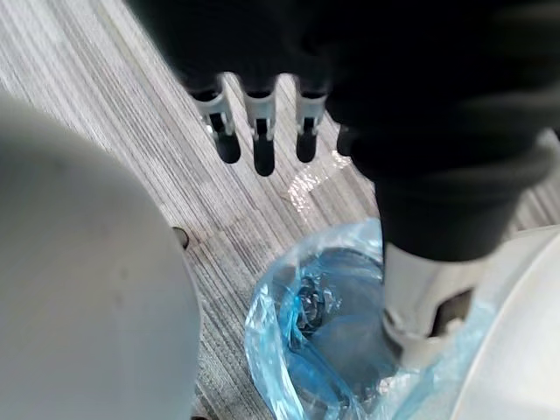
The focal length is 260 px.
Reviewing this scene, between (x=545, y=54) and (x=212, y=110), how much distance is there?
0.405 feet

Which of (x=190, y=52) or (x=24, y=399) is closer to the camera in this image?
(x=190, y=52)

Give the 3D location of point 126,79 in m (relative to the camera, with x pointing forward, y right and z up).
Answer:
(0.563, -0.343, 0.292)

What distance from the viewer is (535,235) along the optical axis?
0.534 metres

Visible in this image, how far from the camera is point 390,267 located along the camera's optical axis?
0.073 metres

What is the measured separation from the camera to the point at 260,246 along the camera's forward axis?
59.8cm

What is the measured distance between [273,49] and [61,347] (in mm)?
196

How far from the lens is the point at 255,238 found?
596mm

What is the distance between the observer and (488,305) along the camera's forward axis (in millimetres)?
432

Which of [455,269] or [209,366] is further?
[209,366]

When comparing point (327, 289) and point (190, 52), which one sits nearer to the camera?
point (190, 52)

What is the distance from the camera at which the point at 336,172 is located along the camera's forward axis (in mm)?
717

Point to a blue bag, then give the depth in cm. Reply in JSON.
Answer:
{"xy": [272, 374], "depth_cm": 27.9}

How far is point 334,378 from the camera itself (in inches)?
16.55

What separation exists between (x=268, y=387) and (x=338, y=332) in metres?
0.263

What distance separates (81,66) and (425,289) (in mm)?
728

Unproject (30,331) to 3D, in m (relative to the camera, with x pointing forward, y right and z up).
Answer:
(0.141, -0.139, -0.062)

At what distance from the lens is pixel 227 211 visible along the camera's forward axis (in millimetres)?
585
